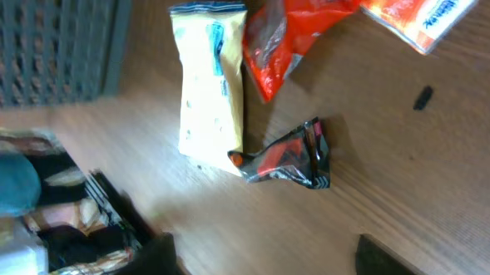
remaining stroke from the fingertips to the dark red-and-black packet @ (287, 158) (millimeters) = 211
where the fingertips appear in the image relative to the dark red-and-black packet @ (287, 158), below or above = below
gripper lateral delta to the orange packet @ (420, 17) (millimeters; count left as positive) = -128
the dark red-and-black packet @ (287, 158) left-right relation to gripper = right
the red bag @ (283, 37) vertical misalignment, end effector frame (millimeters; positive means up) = 60
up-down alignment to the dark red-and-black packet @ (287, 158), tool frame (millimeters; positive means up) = -70
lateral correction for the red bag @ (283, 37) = right
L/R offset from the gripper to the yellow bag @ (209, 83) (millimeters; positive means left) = 74
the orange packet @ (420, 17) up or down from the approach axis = up
